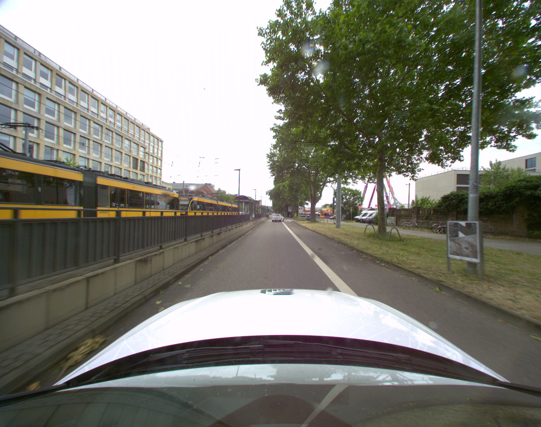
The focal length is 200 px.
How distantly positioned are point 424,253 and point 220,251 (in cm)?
740

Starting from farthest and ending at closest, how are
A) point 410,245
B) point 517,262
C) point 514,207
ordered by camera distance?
point 514,207
point 410,245
point 517,262

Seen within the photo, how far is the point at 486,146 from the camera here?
39.0ft

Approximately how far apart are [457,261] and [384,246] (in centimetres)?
398

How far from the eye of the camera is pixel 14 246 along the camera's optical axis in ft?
7.21

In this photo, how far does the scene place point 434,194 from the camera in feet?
197

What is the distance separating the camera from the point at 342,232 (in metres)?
15.1

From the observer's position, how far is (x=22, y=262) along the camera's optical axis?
227 cm

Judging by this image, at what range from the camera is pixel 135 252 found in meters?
4.16

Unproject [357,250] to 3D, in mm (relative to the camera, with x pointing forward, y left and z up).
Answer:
(8042, -3289, -1510)

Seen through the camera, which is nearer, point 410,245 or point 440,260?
point 440,260

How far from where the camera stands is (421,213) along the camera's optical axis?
845 inches

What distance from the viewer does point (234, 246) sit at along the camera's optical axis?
30.3ft

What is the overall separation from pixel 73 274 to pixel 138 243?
1.31 metres

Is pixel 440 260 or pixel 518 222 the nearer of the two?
pixel 440 260

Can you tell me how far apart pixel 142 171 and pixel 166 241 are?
60.9 metres

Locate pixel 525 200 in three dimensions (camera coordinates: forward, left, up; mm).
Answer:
(12214, -15146, 680)

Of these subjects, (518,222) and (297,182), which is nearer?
(518,222)

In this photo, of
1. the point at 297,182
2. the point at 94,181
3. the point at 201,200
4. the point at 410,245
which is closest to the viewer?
the point at 410,245

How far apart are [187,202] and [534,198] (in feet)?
98.9

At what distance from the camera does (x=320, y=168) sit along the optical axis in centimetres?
1564

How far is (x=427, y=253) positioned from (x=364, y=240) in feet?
12.0

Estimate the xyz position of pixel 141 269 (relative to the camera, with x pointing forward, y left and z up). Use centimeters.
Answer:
(409, 269, -113)
